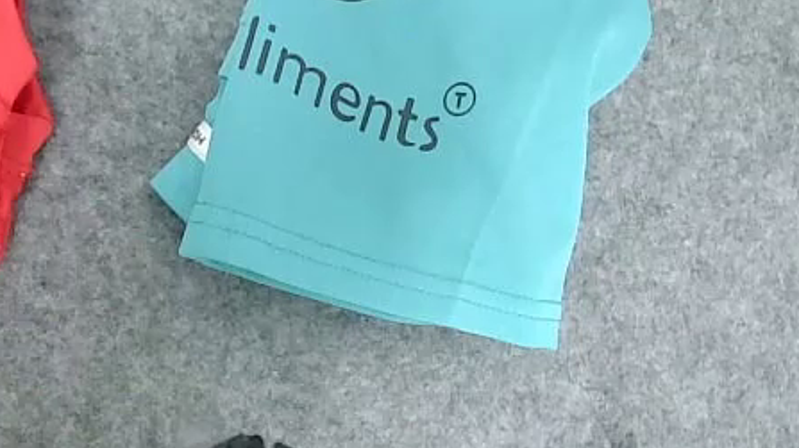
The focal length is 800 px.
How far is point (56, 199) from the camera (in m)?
0.269
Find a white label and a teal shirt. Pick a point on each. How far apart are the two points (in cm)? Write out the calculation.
White label: pixel (202, 136), depth: about 26.6 cm
Teal shirt: pixel (424, 52), depth: about 28.8 cm
Gap across the image: about 8.4 cm
Depth gap = 28.8 - 26.6 = 2.2 cm
Total distance = sqrt(gap across the image^2 + depth gap^2) = sqrt(8.4^2 + 2.2^2) = 8.7 cm
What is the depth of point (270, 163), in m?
0.264
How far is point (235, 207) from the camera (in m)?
0.260
